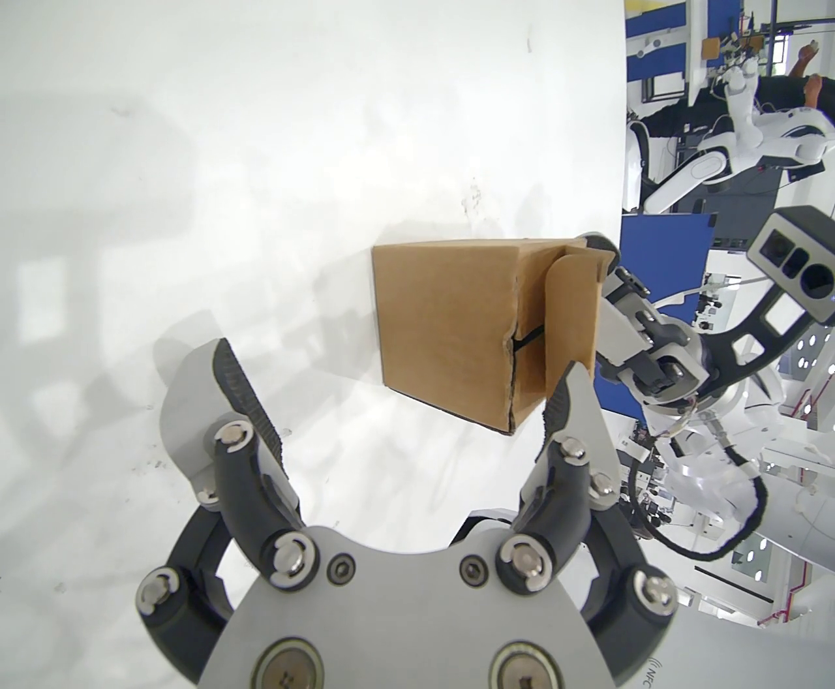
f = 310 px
Tell me the width of the cardboard at (483, 326) in the real world.
A. 104 mm B. 49 mm C. 224 mm

A.

camera to the cardboard at (483, 326) distance pls
A. 131 mm B. 536 mm C. 265 mm D. 64 mm

A.

